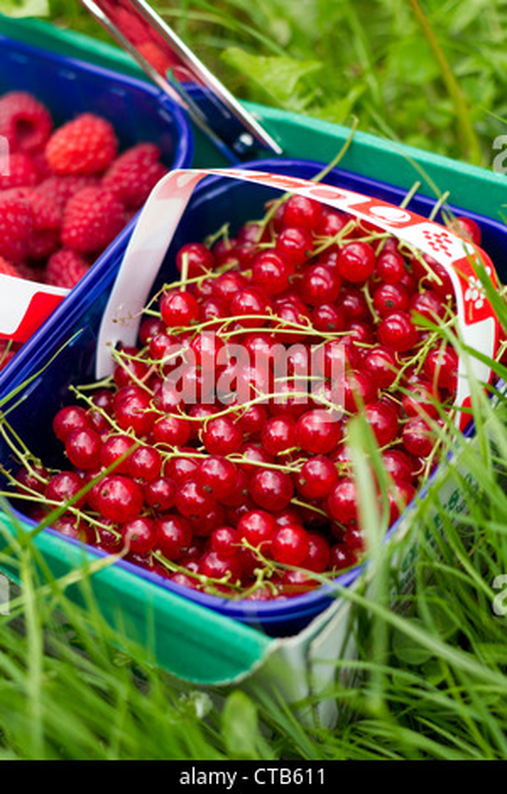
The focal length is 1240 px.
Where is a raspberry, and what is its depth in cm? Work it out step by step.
Pixel: (81, 146)
Edge pixels: (48, 159), (115, 134)
Size in the image = sqrt((115 - 48)^2 + (159 - 134)^2) = 72 px
True size ≈ 2.2 cm
Depth = focal length * true size / size in the image = 1240 * 2.2 / 72 = 37.9 cm
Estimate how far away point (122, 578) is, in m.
0.265
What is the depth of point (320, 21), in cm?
44.5
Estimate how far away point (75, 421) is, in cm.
30.5
